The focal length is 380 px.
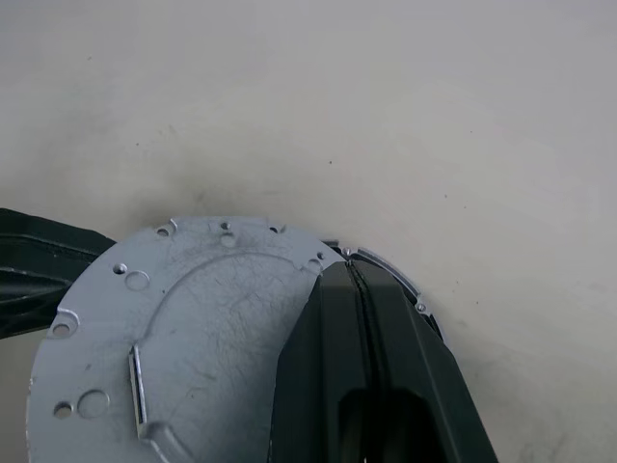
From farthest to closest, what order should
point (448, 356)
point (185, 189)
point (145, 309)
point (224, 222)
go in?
point (185, 189)
point (224, 222)
point (145, 309)
point (448, 356)

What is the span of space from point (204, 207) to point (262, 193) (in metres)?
0.031

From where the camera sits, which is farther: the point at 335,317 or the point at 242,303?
the point at 242,303

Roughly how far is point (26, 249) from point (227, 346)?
0.242ft

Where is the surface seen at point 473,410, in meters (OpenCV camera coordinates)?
(0.025, 0.027, 0.057)

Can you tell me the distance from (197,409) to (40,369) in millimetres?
33

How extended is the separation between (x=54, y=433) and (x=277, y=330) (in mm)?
47

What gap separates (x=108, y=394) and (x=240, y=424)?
27 mm

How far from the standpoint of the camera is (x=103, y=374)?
3.06 inches

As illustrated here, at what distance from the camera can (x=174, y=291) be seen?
9.4 cm

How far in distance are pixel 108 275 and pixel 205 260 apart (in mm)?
24

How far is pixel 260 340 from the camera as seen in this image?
0.290 feet

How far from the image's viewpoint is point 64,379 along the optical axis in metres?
0.076

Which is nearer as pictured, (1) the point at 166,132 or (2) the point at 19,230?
(2) the point at 19,230

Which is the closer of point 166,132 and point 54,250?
point 54,250

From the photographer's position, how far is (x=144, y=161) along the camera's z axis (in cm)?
22.0

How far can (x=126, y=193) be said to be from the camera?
205 mm

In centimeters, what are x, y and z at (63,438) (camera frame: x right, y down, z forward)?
(-4.5, 3.8, 6.9)

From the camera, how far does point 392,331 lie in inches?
2.49

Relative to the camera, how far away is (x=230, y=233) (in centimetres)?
11.2

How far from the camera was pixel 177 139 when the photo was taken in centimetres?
23.0

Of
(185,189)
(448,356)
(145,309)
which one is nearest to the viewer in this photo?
(448,356)

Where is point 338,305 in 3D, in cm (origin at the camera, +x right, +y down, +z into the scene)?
(0.6, 1.3, 7.0)
